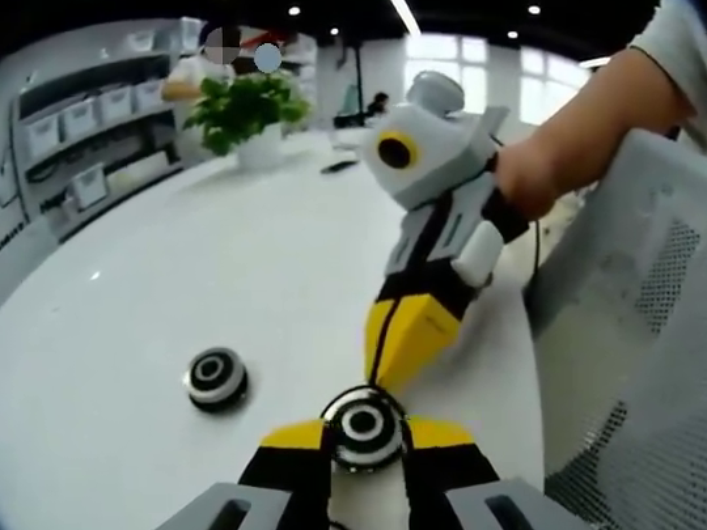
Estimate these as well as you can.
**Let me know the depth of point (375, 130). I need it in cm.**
16.5

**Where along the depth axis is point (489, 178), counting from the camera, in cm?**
14.2

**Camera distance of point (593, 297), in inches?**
57.7

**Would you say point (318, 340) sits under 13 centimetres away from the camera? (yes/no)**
no

